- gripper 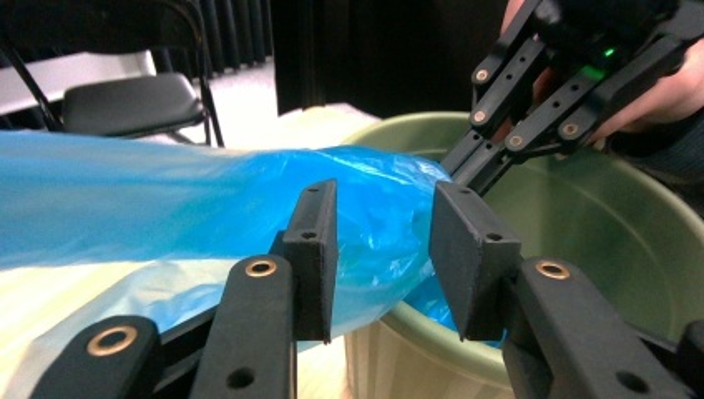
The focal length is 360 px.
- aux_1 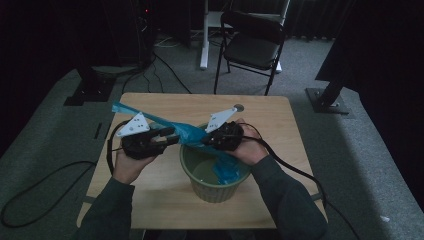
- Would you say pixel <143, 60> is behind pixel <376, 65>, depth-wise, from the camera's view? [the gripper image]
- yes
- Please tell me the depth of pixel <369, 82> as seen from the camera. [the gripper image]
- about 150.4 centimetres
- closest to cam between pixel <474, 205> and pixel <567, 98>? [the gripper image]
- pixel <474, 205>
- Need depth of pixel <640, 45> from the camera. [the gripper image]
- about 15.4 centimetres
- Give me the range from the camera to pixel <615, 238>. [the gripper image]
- about 24.2 centimetres
